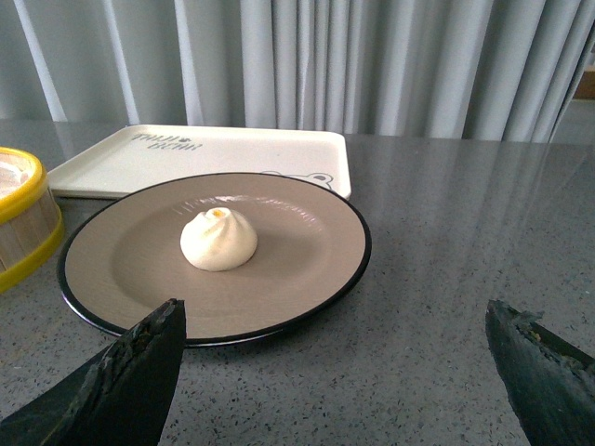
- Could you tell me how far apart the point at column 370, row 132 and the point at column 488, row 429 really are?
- 594 millimetres
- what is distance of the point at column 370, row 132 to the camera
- 714 millimetres
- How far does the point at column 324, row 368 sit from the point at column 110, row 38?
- 686 millimetres
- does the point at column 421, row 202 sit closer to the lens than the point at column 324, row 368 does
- no
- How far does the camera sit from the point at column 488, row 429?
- 200 millimetres
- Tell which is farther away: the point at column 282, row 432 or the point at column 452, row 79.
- the point at column 452, row 79
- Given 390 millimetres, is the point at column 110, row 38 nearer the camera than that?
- no
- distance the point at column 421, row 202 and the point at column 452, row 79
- 321 millimetres
